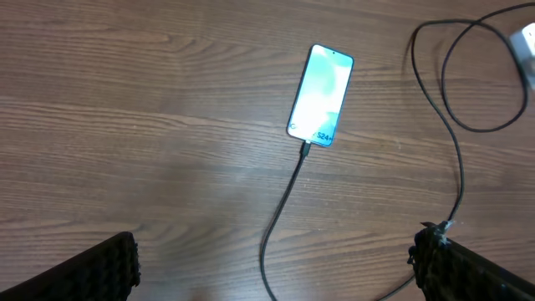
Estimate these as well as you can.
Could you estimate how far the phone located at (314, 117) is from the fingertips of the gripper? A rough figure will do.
Measured at the fingertips, my distance to the phone is 357 mm.

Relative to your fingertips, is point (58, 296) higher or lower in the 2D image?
Point (58, 296) is lower in the 2D image.

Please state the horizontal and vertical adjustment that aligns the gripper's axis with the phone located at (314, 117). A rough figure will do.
The alignment correction needed for the phone located at (314, 117) in the gripper frame is 74 mm to the right and 71 mm down.

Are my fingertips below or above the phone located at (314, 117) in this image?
In the image, the fingertips are below the phone located at (314, 117).

